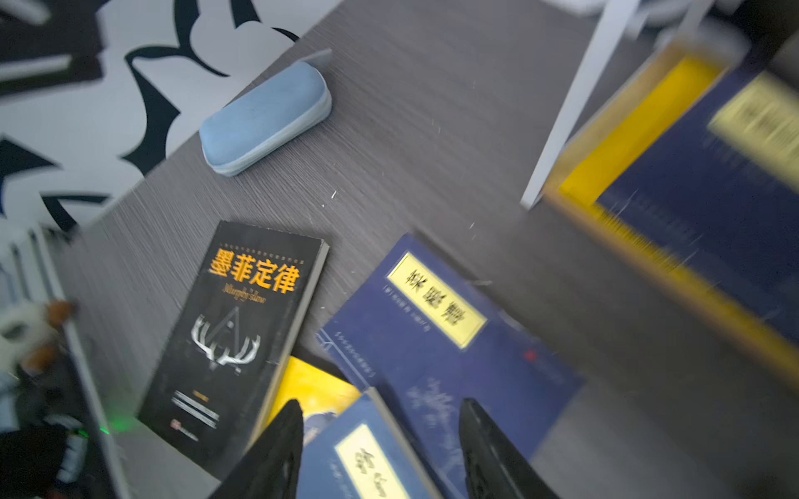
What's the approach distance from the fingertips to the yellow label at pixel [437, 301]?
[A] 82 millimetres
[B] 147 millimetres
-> [B]
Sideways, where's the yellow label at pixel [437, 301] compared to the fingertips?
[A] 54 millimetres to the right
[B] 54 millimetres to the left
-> [A]
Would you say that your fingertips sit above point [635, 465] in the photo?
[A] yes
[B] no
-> [A]
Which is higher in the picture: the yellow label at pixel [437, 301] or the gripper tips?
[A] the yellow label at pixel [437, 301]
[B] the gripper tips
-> [A]
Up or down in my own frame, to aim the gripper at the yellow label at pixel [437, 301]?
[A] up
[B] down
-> [B]
